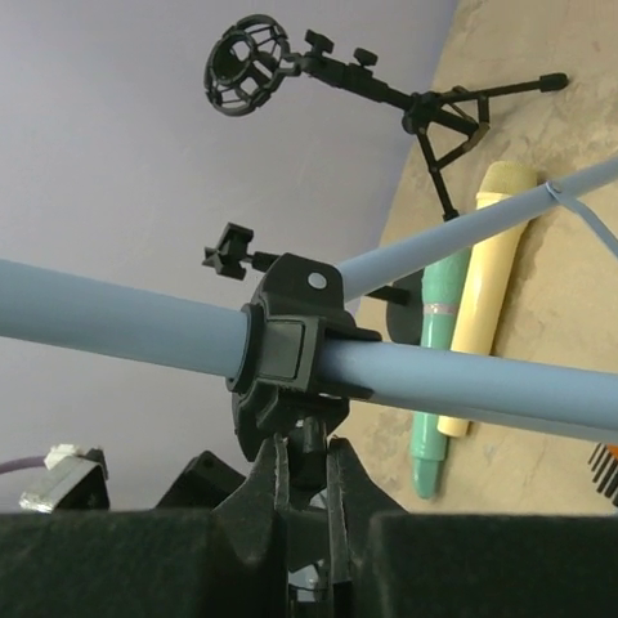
Operator: If the centre marker had to be moved to sit on the yellow microphone at pixel [511, 179], should the marker go right or left?
[a] right
[b] left
Robot: a
Operator: Would pushing the yellow microphone at pixel [511, 179] toward the gripper mean moving it rightward in the camera's view?
[a] no
[b] yes
Robot: a
